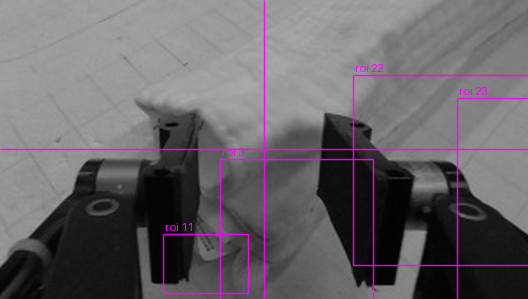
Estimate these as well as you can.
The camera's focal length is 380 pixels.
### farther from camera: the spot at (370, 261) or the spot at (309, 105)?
spot at (309, 105)

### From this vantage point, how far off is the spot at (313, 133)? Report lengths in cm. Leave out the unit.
11.7

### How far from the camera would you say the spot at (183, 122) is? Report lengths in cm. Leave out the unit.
9.2

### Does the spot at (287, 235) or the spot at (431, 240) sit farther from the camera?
spot at (287, 235)

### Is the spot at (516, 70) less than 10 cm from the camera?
Nope

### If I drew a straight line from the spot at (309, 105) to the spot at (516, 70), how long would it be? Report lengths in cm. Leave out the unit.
14.0

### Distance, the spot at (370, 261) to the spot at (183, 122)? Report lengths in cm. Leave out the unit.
5.2

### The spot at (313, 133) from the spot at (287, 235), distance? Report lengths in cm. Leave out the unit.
3.4

